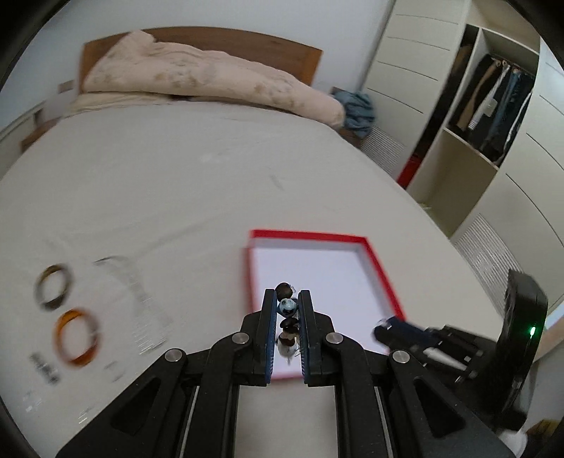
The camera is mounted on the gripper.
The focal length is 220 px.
[request] Need depth of the spot at <243, 412> from the camera. Report lengths in cm.
[reply] 17
[request] Judge whether the spot at <114, 294> lies more than 10cm away from the camera. True or false?
[reply] True
[request] camera distance: the spot at <133, 224> less than the spot at <243, 56>? True or false?
[reply] True
